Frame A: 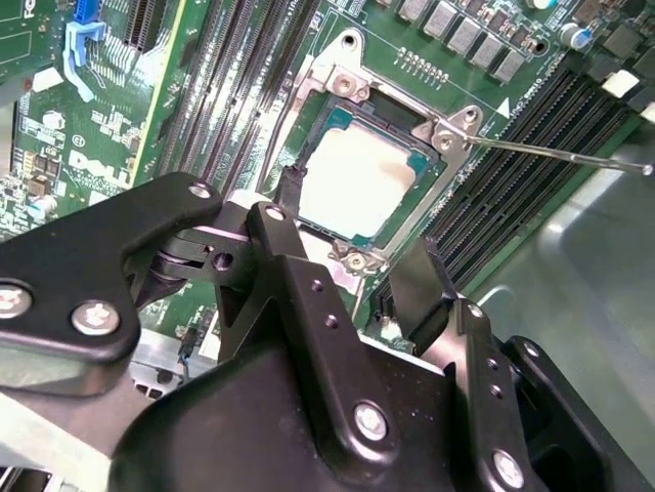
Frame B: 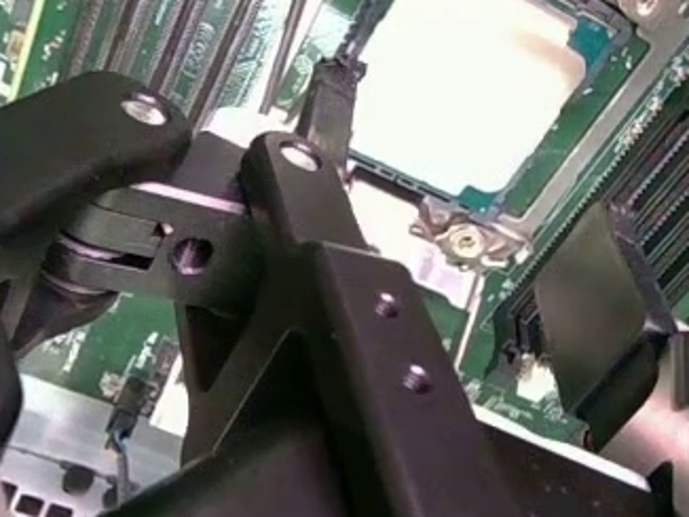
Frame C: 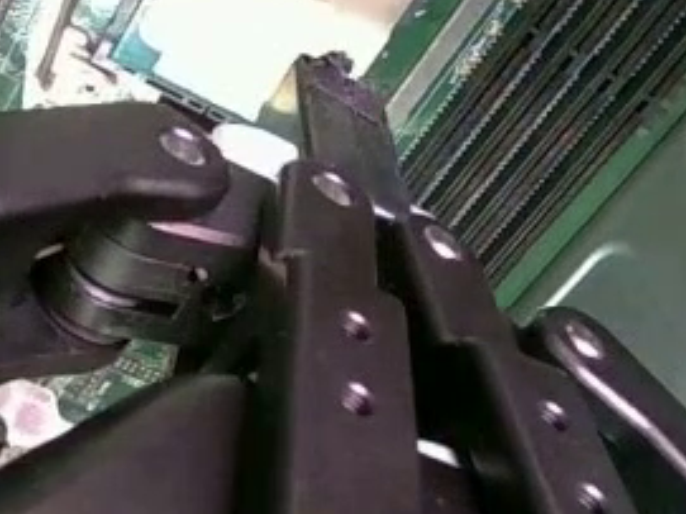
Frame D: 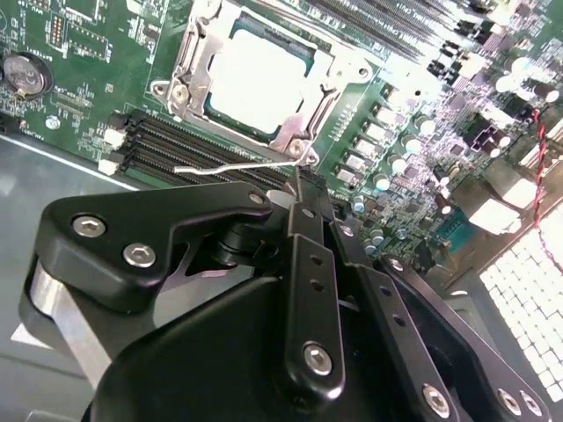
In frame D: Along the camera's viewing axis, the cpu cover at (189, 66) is 6.9 inches out.
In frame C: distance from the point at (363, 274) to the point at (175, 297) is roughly 0.9 inches
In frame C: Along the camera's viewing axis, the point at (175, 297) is 4.5 inches out.
